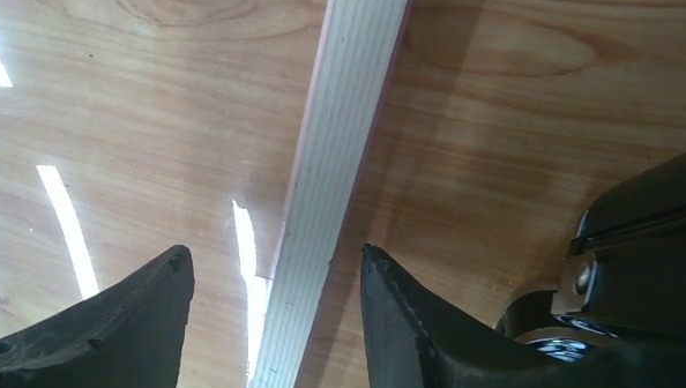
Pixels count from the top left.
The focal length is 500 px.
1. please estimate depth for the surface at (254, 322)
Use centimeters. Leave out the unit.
18.7
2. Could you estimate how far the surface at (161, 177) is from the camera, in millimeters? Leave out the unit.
166
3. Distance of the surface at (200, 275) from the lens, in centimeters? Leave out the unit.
18.3
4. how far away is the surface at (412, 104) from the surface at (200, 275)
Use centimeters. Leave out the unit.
10.2
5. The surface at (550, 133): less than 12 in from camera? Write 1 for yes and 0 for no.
1
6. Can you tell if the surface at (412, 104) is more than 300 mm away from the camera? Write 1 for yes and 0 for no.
0
